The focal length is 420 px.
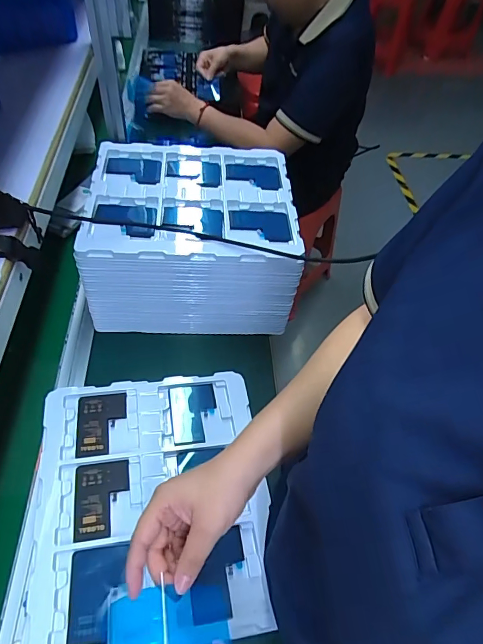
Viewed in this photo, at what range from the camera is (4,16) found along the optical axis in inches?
39.96

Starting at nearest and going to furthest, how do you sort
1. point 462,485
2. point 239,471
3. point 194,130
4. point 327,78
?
point 462,485 < point 239,471 < point 327,78 < point 194,130

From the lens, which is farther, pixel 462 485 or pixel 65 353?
pixel 65 353

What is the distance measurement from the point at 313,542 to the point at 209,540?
0.108 metres

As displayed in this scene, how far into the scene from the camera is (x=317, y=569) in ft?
0.846

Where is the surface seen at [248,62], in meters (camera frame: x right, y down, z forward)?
(0.018, -0.747, 1.241)

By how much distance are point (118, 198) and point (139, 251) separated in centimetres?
12.7

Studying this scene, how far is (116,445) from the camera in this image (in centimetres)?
54.4

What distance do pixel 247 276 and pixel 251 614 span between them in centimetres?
41.8

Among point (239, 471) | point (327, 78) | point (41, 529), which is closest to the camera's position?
point (239, 471)

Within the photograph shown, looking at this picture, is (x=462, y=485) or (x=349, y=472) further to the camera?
(x=349, y=472)

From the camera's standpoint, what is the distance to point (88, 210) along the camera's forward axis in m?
0.627

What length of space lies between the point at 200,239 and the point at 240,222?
0.075 metres

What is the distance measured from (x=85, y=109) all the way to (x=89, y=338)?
55.7 cm

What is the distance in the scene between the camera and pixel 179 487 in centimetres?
35.1

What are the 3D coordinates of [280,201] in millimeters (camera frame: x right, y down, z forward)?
(60, -190, 673)

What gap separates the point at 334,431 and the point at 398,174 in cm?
233.4

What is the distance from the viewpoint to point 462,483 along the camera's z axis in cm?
18.7

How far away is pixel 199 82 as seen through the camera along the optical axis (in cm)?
116.9

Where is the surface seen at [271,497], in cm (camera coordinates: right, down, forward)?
(3.7, 22.1, 52.2)

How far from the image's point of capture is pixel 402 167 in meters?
2.315

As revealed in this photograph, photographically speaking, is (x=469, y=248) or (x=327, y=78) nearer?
(x=469, y=248)

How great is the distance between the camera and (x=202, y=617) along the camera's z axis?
0.437 metres
